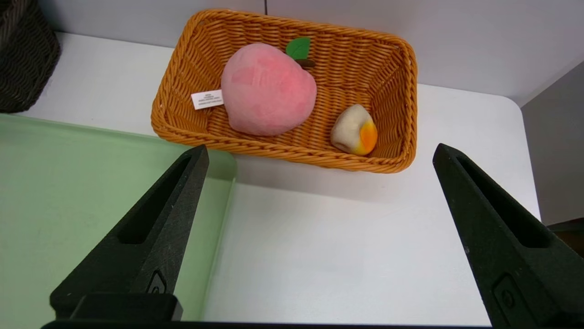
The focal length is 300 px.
From the image, the width of the soft plush peach is estimated at 4.6 inches.
The actual length of the orange wicker basket is close to 11.8 inches.
Looking at the orange wicker basket and the soft plush peach, what sits nearer the lens is the soft plush peach.
